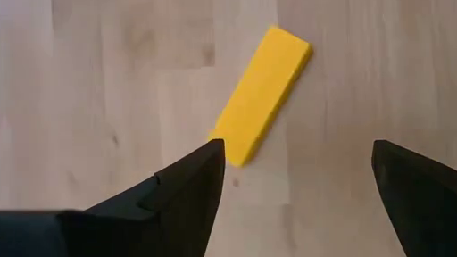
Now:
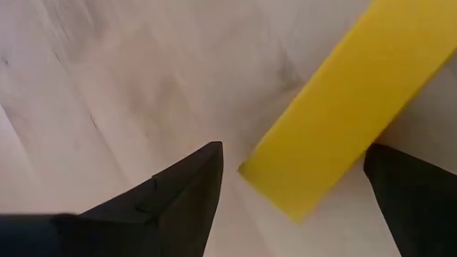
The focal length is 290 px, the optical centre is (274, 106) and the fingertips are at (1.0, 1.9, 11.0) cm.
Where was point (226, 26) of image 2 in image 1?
[192, 18]
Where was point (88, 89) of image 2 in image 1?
[106, 16]
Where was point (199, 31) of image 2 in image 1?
[177, 14]
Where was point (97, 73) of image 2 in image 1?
[115, 10]
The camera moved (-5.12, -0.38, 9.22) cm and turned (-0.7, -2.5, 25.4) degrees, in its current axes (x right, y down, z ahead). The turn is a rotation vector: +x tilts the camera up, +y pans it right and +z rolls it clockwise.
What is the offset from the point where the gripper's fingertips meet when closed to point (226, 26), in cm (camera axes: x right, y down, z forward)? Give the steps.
Same point in image 1: (192, 18)
Lens distortion: small
With the camera's turn undone = (192, 18) rotated by (0.7, 2.5, -25.4) degrees = (175, 56)
Shift in x = 175 - 226 = -51 px
Pixels from centre = 175 - 274 = -99 px
Depth = (focal length * move right - pixels from centre * move ahead) / shift = (290 * (-5.12) - (-99) * 9.22) / (-51) = (-1484.8 - (-912.78)) / (-51) = -572.02 / (-51) = 11.2 cm
Right of the camera = (x - centre x) * depth / focal length = (226 - 274) * 11.2 / 290 = -1.9 cm
Down from the camera = (y - centre y) * depth / focal length = (26 - 106) * 11.2 / 290 = -3.1 cm
From the fingertips = (right, down, depth) - fingertips = (-1.9, -3.1, 11.2) - (1.0, 1.9, 11.0) = (-2.9, -5.0, 0.2) cm
If I closed now, would that point be between the fingertips? no
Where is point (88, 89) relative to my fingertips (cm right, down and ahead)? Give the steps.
Same point in image 1: (106, 16)
Lens distortion: small
With the camera's turn undone = (106, 16) rotated by (0.7, 2.5, -25.4) degrees = (99, 91)
Shift in x = 99 - 88 = 11 px
Pixels from centre = 99 - 274 = -175 px
Depth = (focal length * move right - pixels from centre * move ahead) / shift = (290 * (-5.12) - (-175) * 9.22) / 11 = (-1484.8 - (-1613.5)) / 11 = 128.7 / 11 = 11.7 cm
Right of the camera = (x - centre x) * depth / focal length = (88 - 274) * 11.7 / 290 = -7.5 cm
Down from the camera = (y - centre y) * depth / focal length = (89 - 106) * 11.7 / 290 = -0.7 cm
From the fingertips = (right, down, depth) - fingertips = (-7.5, -0.7, 11.7) - (1.0, 1.9, 11.0) = (-8.5, -2.6, 0.7) cm
If I closed now, would that point be between the fingertips? no
